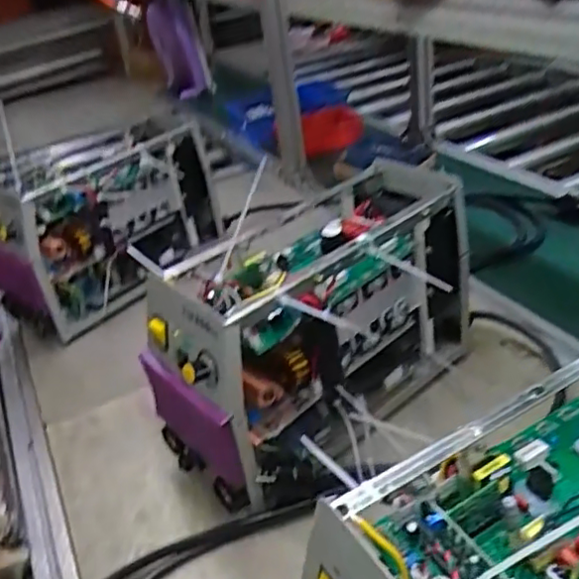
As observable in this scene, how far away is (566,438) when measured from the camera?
1.373ft

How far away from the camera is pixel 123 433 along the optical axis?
0.765 metres

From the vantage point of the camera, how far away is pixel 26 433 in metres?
0.807

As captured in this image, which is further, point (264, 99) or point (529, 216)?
point (264, 99)

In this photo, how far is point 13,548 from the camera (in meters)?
0.625

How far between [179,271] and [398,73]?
1851mm

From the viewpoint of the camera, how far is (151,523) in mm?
638

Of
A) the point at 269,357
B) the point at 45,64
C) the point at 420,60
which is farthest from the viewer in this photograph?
the point at 45,64

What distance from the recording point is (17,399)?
0.871 metres

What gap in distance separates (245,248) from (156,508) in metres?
0.289

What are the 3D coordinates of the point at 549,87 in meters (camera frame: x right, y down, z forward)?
(0.849, -0.658, 2.012)

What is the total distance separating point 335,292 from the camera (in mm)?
606

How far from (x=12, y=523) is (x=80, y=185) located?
436mm

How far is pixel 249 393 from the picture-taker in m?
0.603

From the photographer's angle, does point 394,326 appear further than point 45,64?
No

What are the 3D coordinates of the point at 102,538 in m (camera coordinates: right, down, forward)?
(-0.194, 0.259, 0.642)

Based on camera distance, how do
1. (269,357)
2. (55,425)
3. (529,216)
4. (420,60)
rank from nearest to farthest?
(269,357)
(55,425)
(529,216)
(420,60)

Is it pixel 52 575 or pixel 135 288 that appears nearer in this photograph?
pixel 52 575

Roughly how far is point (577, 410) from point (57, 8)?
2.185 meters

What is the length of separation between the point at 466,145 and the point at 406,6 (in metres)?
0.685

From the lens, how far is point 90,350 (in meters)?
0.918

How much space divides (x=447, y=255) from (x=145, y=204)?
47.9 cm

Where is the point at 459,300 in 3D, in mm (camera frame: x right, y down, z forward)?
(216, 15, 784)
